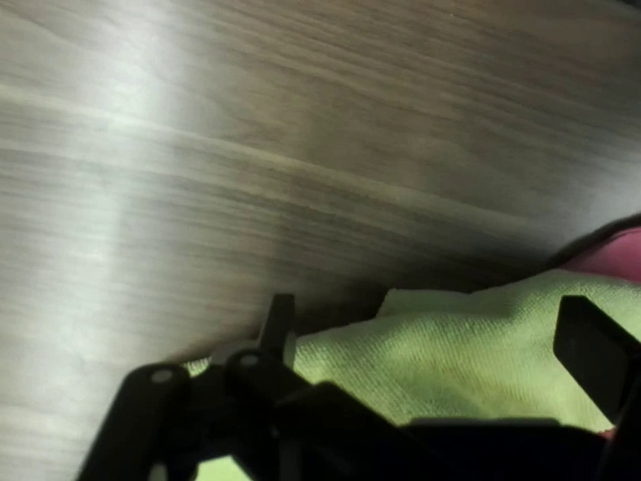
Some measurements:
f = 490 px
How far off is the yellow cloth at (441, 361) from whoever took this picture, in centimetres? 19.3 cm
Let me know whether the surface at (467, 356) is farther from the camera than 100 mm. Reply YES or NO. YES
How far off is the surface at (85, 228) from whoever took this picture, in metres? 0.211 m
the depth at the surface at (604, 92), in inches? 9.0 in
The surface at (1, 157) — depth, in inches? 7.9 in
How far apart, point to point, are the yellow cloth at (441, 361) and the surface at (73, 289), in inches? 6.2 in
